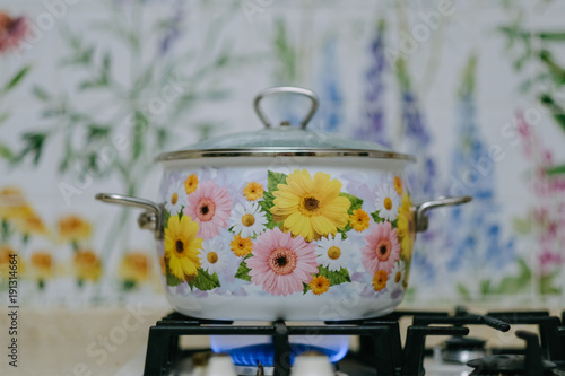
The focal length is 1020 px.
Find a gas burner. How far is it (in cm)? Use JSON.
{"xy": [515, 361], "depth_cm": 87.2}
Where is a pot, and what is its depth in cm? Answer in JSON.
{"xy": [283, 223], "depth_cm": 87.1}
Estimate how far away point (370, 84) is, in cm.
117.8
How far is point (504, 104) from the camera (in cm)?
118.2
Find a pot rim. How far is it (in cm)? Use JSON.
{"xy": [281, 154], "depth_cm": 86.8}
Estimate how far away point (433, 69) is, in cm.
118.1
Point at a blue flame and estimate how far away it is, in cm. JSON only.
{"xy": [269, 351], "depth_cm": 90.5}
